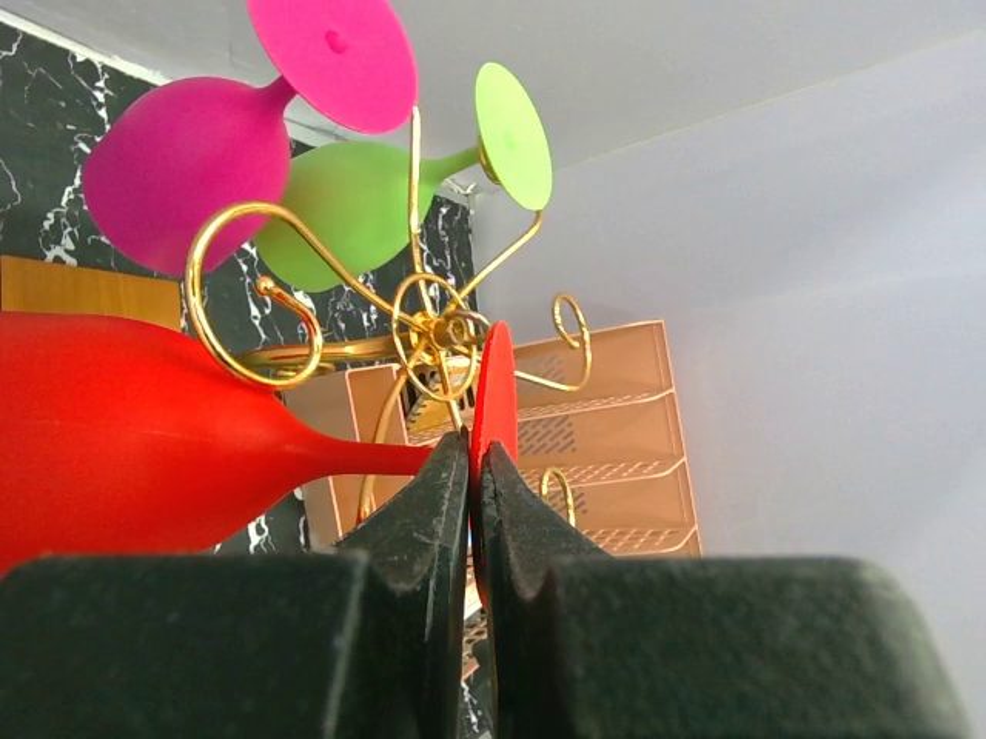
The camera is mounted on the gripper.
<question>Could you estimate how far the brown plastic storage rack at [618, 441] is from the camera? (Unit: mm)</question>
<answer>about 728 mm</answer>
